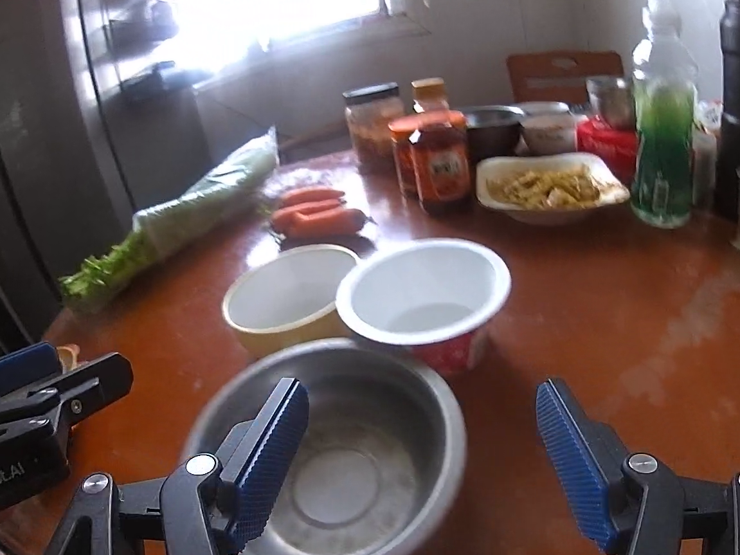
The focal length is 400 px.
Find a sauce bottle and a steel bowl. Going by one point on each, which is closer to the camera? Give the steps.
Sauce bottle: at (438, 148), depth: about 41.2 cm
Steel bowl: at (374, 479), depth: about 19.5 cm
Compare the depths: 19.5 < 41.2
Closer: steel bowl
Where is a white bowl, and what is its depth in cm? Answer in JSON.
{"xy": [506, 165], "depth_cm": 48.7}
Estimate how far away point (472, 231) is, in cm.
41.5
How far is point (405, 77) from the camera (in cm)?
132.9
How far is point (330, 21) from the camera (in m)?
1.244
